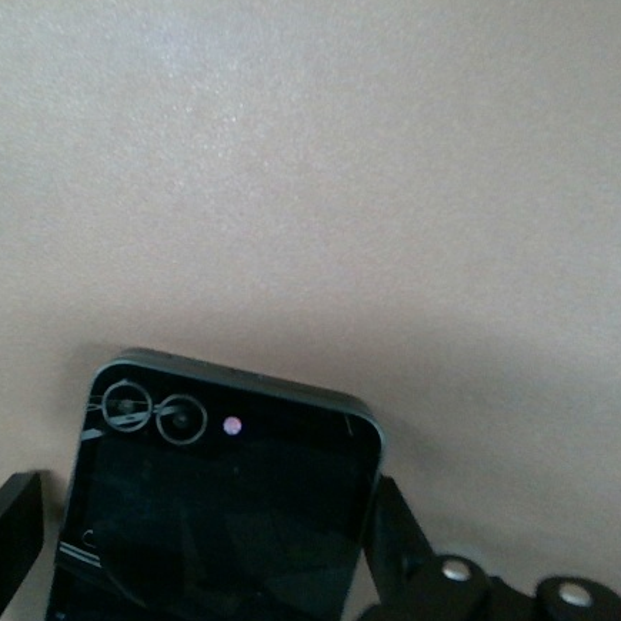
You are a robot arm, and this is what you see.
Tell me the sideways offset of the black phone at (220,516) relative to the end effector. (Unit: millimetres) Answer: Right 5 millimeters.
